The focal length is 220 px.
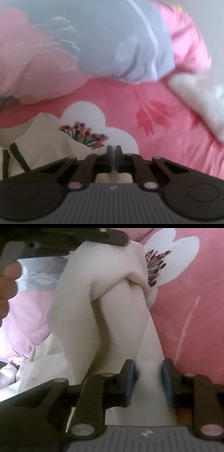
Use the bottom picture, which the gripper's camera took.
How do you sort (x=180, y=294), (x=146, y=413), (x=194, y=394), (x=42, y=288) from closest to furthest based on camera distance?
(x=194, y=394)
(x=146, y=413)
(x=180, y=294)
(x=42, y=288)

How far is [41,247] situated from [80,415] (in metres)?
0.138

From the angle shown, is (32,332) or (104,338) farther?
(32,332)

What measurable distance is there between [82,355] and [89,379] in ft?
0.216

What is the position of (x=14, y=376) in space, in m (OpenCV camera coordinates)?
(-0.324, 0.122, 0.666)

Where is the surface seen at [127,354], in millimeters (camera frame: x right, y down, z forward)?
(11, 10, 151)

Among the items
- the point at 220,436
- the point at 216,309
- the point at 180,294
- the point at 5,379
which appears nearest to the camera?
the point at 220,436

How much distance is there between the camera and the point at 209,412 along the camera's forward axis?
66 millimetres

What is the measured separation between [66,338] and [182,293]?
11.7cm

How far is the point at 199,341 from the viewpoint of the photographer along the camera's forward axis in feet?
0.497

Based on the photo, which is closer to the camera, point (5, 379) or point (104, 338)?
point (104, 338)

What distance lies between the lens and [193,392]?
0.275ft

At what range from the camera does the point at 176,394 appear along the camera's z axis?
0.299ft

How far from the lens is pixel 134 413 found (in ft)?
0.377

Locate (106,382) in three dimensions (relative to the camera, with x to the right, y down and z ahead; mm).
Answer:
(-3, 19, 97)

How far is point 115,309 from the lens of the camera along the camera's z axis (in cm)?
17.2

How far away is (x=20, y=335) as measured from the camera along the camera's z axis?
546 mm

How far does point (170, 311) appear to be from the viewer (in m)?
0.200

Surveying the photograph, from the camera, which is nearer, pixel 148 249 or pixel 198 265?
pixel 198 265

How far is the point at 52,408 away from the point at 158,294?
0.189 m

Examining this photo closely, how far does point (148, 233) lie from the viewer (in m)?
0.399

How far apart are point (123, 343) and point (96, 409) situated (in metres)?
0.086
